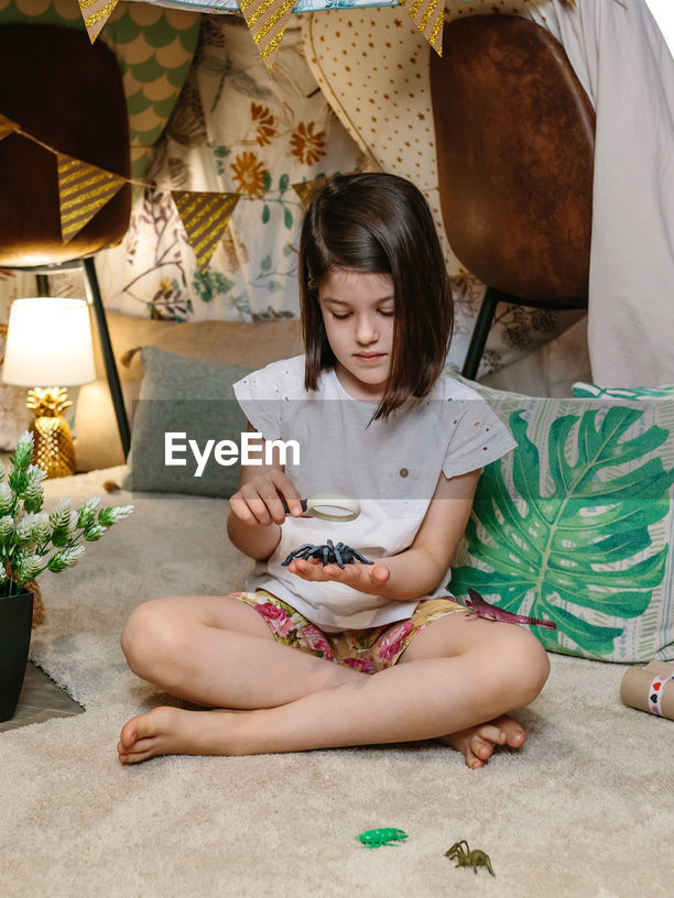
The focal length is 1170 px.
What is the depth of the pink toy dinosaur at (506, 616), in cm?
143.1
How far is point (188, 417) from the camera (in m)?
2.324
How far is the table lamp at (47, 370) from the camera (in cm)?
242.6
